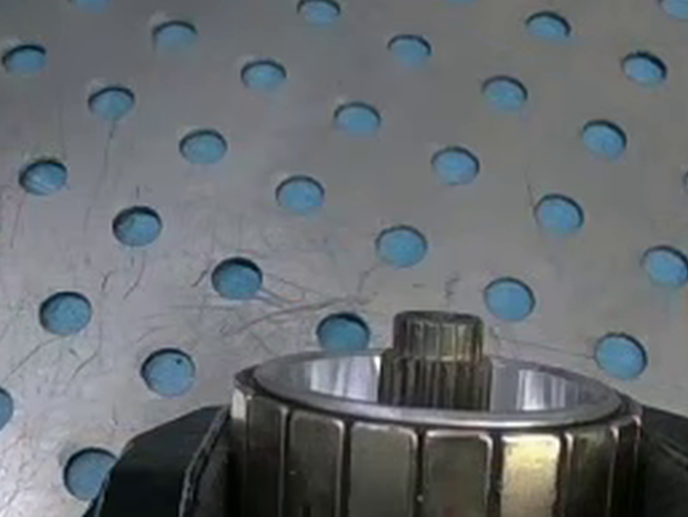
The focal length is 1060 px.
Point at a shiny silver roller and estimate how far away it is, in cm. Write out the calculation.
Position in the image: (435, 488)
Edge pixels: (239, 500), (633, 500)
Apparent size = 633 − 239 = 394 px
Real size ≈ 3.3 cm
Depth = focal length × real size / apparent size = 1060 × 3.3 / 394 = 8.9 cm
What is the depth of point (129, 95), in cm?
15.5
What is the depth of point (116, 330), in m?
0.14
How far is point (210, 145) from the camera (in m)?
0.15
